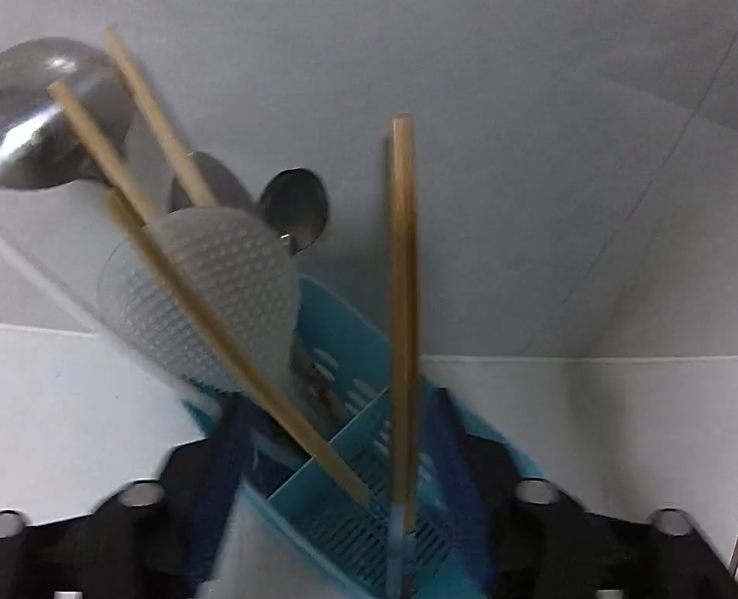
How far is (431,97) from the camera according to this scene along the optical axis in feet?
0.562

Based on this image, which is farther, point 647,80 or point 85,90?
point 647,80

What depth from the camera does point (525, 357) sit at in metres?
0.355

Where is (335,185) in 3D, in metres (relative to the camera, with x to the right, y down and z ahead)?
(-0.014, -0.051, 0.207)

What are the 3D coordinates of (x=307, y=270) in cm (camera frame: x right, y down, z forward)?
(-3.3, -1.6, 25.7)

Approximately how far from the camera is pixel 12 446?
252 mm

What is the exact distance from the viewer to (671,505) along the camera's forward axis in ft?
0.992

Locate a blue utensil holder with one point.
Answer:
[442, 582]

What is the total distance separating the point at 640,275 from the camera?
0.273 m

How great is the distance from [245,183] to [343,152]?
1.80 inches

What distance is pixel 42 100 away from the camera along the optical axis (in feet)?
0.347

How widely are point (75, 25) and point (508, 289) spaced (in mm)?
261

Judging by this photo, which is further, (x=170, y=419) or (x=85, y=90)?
(x=170, y=419)

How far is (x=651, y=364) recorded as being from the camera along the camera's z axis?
0.377 metres

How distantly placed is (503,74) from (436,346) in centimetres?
20.8

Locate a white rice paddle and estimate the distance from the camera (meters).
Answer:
(202, 303), 0.145 meters

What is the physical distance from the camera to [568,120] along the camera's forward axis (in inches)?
7.03

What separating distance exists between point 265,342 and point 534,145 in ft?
0.455

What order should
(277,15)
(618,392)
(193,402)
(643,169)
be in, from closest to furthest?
(277,15)
(193,402)
(643,169)
(618,392)

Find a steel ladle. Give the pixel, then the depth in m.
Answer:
(32, 125), 0.107 m
